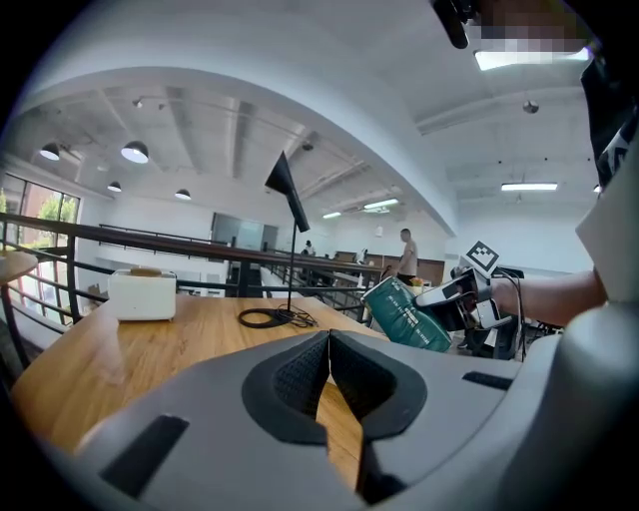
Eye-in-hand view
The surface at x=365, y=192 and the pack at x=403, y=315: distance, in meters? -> 4.966
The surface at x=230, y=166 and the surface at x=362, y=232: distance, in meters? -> 5.186
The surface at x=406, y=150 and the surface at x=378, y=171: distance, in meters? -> 0.724
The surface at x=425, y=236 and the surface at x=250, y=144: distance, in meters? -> 5.683
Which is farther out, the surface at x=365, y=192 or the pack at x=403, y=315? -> surface at x=365, y=192
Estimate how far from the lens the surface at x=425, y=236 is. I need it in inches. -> 163.9
